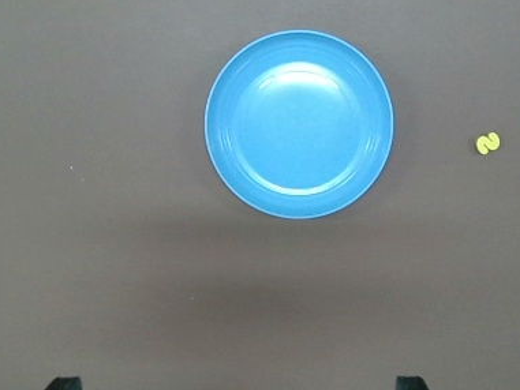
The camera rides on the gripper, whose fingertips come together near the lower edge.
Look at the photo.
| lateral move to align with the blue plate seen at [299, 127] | Right by 3.6 cm |
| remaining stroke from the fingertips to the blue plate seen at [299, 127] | 41.5 cm |
